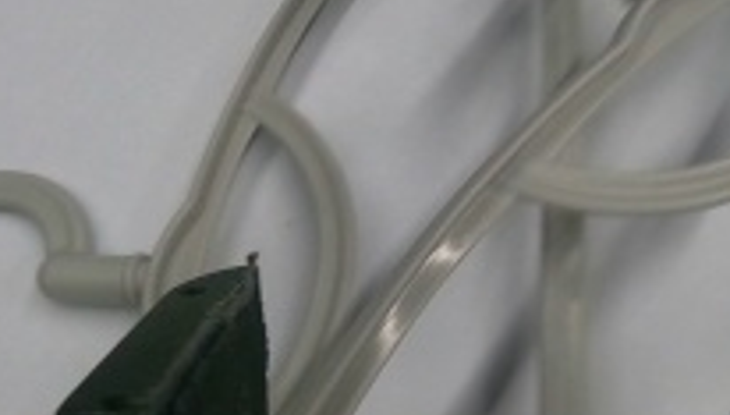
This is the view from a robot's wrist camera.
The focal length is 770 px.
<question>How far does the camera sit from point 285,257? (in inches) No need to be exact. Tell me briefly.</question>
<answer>The estimated depth of point 285,257 from the camera is 8 in.</answer>
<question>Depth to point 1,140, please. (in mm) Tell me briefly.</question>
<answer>Looking through the camera, point 1,140 is about 244 mm away.</answer>
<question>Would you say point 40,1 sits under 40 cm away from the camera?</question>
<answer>yep</answer>
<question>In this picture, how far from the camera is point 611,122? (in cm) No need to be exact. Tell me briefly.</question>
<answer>Point 611,122 has a depth from the camera of 23 cm.</answer>
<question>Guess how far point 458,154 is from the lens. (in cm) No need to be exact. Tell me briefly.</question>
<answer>From where the picture was taken, point 458,154 is about 22 cm away.</answer>
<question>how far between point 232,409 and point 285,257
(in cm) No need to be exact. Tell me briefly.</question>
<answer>distance from point 232,409 to point 285,257 is roughly 12 cm</answer>
